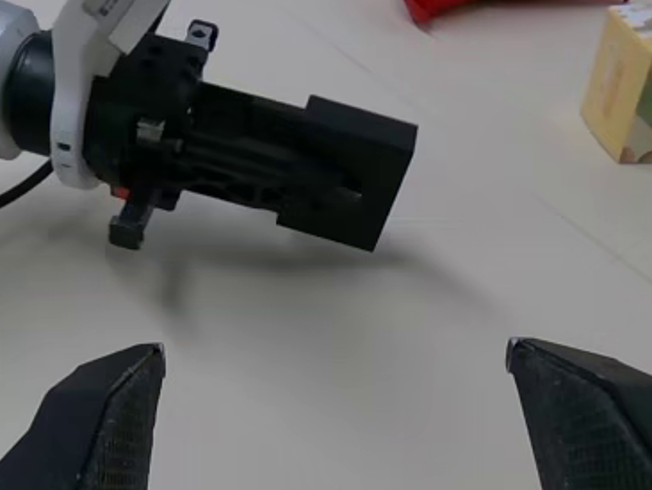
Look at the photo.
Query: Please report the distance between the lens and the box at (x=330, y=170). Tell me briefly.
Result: Close to 273 millimeters.
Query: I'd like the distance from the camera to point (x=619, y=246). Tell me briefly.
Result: Approximately 332 millimeters.
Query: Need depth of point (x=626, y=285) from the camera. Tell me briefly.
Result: 310 millimeters.
